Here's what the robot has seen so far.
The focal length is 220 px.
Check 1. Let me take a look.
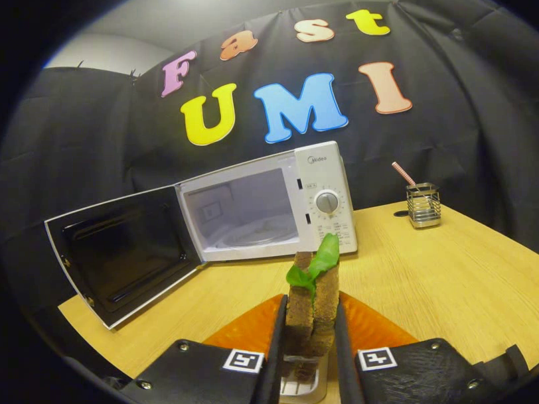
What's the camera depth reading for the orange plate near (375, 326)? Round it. 8 centimeters
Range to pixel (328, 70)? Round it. 72 centimeters
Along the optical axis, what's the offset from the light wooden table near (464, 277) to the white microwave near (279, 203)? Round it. 33 centimeters
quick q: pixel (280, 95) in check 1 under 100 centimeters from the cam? yep
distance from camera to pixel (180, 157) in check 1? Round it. 101 centimeters
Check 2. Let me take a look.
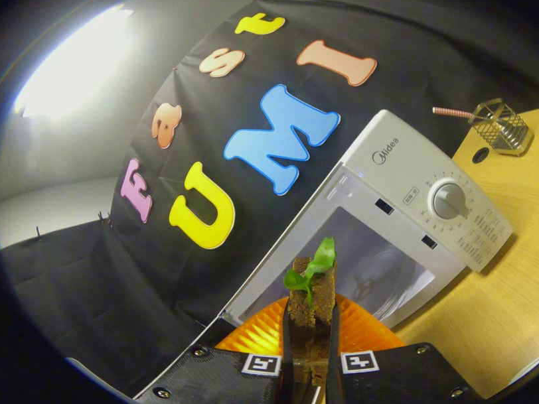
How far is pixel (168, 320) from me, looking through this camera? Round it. 84 centimeters
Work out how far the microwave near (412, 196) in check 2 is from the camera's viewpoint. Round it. 18 centimeters
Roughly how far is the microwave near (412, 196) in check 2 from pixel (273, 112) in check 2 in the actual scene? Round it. 62 centimeters
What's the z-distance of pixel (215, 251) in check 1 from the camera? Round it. 55 centimeters
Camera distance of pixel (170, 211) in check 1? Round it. 50 centimeters
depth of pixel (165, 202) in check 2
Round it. 92 centimeters
